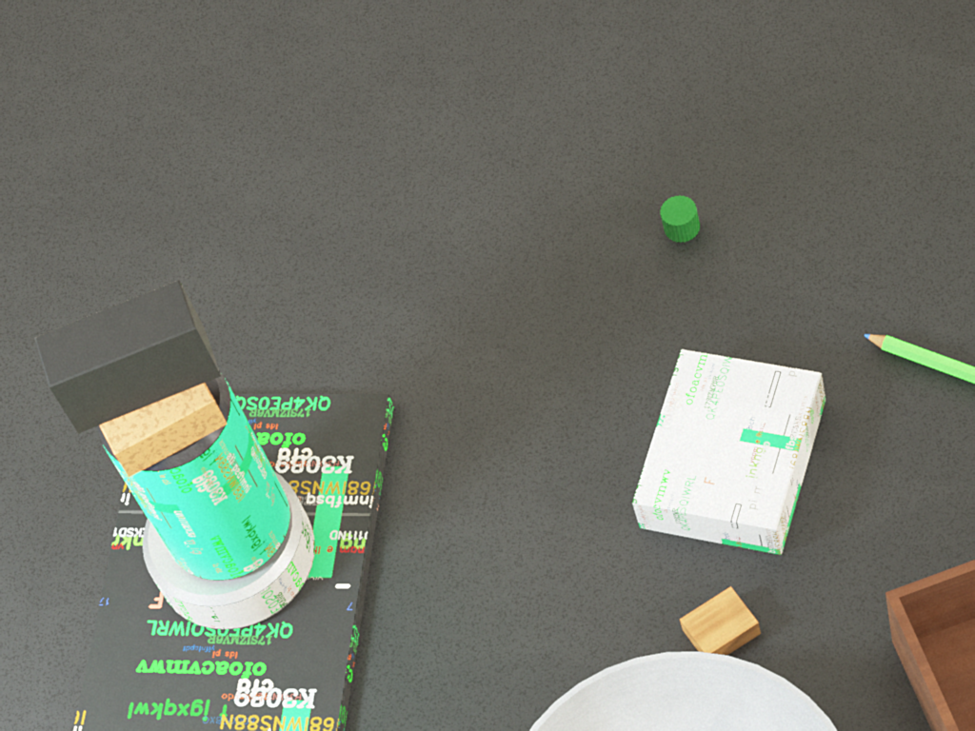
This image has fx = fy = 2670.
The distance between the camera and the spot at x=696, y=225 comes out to 1.46 m.
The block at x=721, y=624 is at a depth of 1.33 m.
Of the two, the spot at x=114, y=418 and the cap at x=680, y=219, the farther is the cap at x=680, y=219.
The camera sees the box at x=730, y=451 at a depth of 1.36 m.
